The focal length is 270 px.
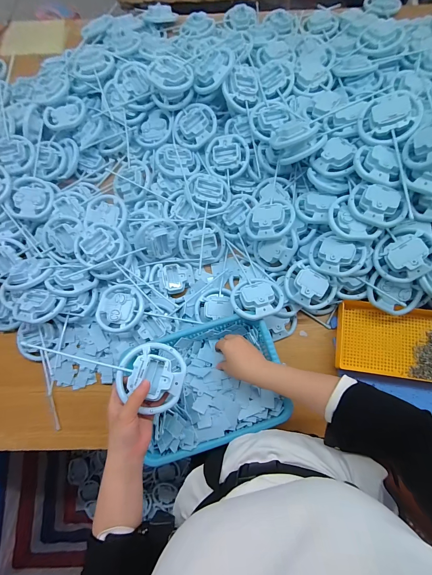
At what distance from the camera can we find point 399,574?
0.508 ft

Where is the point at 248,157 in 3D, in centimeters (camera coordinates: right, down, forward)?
(7.7, -29.6, 65.8)

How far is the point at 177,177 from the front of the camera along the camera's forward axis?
667 mm

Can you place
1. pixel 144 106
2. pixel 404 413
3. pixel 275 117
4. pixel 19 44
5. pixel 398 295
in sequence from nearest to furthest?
pixel 404 413, pixel 398 295, pixel 275 117, pixel 144 106, pixel 19 44

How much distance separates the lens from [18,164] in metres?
0.672

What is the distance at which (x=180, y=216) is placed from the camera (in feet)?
2.051

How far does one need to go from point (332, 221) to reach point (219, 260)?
0.254m

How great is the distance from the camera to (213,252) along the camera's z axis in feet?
2.115

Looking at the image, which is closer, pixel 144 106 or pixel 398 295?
pixel 398 295

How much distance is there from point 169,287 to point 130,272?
90mm

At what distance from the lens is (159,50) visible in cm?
74.1

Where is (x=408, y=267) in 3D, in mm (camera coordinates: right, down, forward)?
(354, -33, 489)

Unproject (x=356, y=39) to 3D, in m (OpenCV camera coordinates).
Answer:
(0.346, -0.600, 0.713)

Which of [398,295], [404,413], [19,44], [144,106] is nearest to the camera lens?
[404,413]

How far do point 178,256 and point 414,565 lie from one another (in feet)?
1.964

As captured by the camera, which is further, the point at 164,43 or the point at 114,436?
the point at 164,43

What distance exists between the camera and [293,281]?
564 millimetres

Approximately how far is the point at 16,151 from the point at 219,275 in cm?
55.1

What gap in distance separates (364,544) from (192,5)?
1572 millimetres

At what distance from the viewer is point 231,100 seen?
654 mm

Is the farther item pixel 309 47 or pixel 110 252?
pixel 309 47

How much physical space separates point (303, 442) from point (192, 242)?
17.49 inches

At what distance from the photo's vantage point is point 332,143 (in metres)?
0.567
